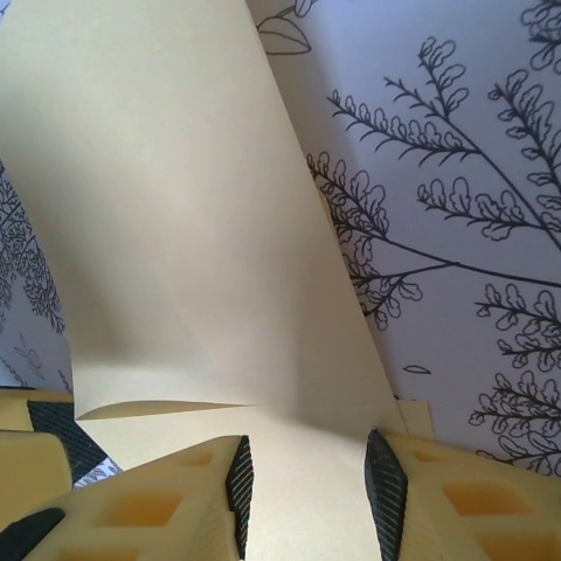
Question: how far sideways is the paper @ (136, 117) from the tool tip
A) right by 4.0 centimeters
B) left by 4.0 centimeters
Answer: B

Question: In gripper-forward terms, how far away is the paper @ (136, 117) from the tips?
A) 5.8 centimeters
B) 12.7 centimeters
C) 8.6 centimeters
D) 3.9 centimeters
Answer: D

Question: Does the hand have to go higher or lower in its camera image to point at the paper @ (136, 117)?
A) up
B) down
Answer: A

